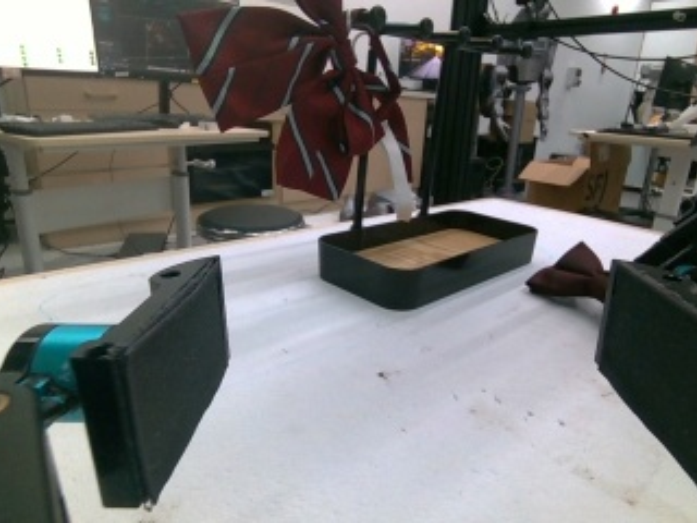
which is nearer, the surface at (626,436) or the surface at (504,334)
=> Closer: the surface at (626,436)
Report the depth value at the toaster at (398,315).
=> I can't tell, because I don't see any toaster.
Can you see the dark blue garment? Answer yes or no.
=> No.
